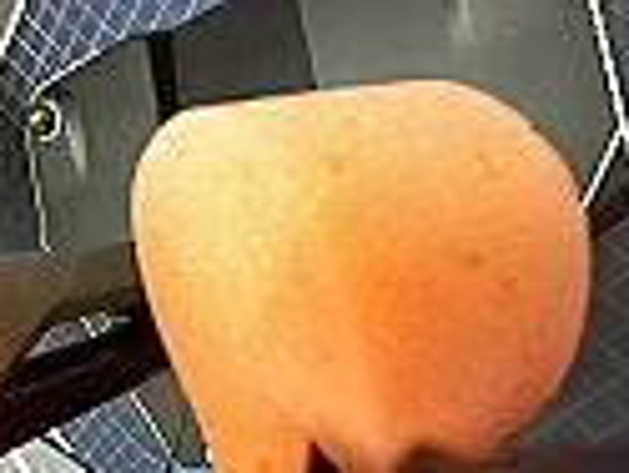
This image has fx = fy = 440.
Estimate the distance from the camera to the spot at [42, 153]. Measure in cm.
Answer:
Approximately 56.5 cm.
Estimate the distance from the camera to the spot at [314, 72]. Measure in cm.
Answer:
Approximately 42.6 cm.
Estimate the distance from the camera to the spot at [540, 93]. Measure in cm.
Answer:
Approximately 36.0 cm.
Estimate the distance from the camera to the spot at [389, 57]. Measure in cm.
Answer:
Approximately 39.9 cm.
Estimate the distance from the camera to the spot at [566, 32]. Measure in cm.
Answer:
Approximately 35.0 cm.
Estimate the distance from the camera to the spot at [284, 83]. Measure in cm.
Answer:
Approximately 47.3 cm.
